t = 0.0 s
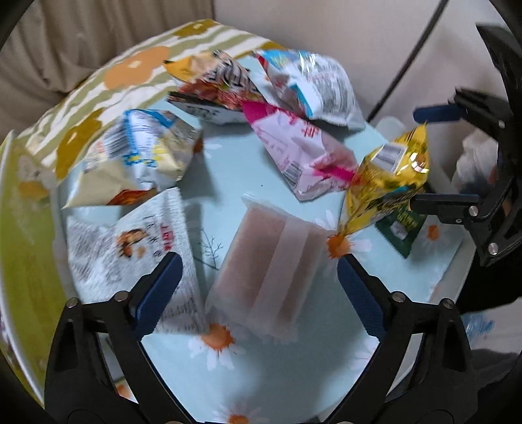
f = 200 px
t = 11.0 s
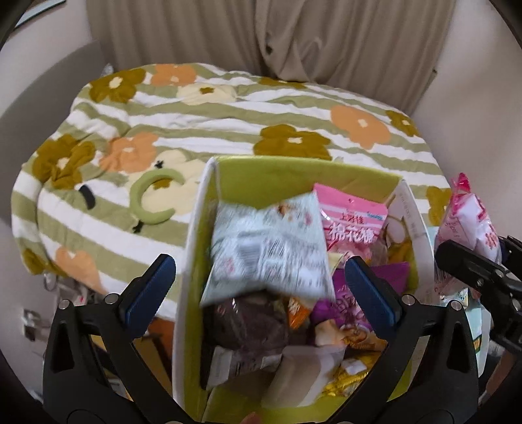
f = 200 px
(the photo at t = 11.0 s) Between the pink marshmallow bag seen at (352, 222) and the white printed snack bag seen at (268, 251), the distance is 130 millimeters.
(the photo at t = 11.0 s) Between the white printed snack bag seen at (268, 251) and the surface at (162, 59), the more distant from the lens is the surface at (162, 59).
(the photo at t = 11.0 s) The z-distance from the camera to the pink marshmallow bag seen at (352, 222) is 235 millimeters.
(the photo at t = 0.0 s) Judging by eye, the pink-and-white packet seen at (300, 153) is 158 millimeters from the camera.
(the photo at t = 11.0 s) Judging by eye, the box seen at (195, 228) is 167 millimeters from the camera.
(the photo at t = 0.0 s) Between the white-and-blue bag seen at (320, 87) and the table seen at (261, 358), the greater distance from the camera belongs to the white-and-blue bag.
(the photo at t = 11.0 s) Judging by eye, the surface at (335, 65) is 984 millimeters from the camera.
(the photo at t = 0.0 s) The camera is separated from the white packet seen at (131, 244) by 123 millimeters.
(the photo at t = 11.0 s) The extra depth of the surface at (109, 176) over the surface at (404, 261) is 355 millimeters.
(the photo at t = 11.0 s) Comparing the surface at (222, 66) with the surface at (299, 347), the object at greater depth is the surface at (222, 66).
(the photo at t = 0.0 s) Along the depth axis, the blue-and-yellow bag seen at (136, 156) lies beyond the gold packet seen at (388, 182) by 23 millimeters.
